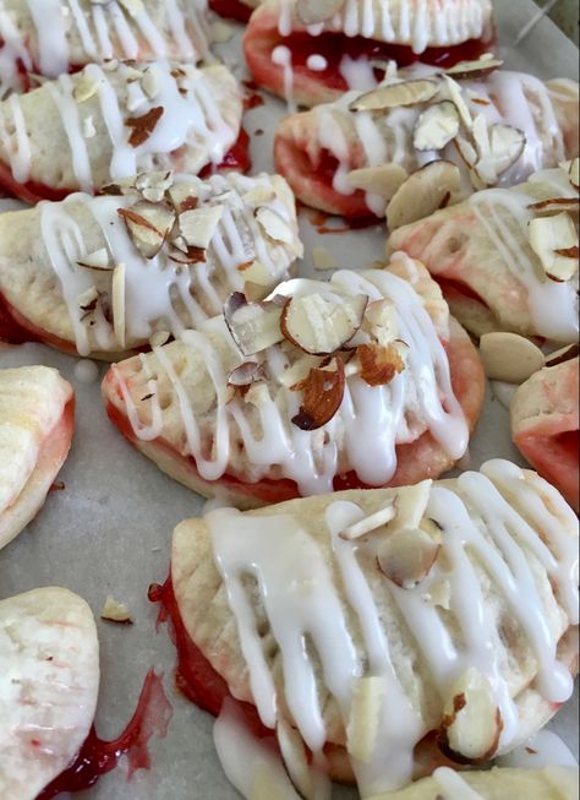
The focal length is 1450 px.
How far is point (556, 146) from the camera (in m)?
0.388
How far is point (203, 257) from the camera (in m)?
0.343
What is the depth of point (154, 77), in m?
0.370
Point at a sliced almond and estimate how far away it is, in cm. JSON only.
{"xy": [471, 719], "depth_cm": 27.8}
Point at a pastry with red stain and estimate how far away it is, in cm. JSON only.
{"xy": [308, 388], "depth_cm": 31.6}
